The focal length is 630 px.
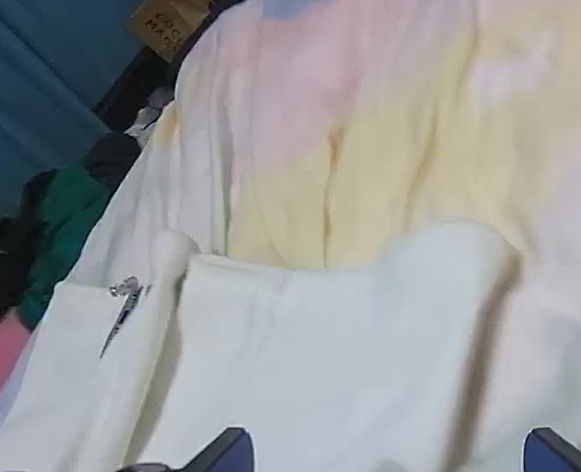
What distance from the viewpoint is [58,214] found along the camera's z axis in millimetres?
1284

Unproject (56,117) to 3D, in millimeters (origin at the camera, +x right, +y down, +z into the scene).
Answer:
(-678, -349, 1733)

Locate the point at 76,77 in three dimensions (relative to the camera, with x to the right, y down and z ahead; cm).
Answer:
(-63.3, -46.8, 175.6)

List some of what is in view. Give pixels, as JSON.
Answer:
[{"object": "white pants", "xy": [325, 376]}]

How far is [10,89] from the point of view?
1.660 m

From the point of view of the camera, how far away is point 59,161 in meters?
1.736

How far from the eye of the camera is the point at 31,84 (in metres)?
1.690

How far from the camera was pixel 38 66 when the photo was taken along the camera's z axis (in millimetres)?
1685

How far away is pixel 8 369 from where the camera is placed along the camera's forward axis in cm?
122.5

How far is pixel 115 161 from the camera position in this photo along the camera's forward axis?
1.297m

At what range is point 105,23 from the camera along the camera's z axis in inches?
70.52
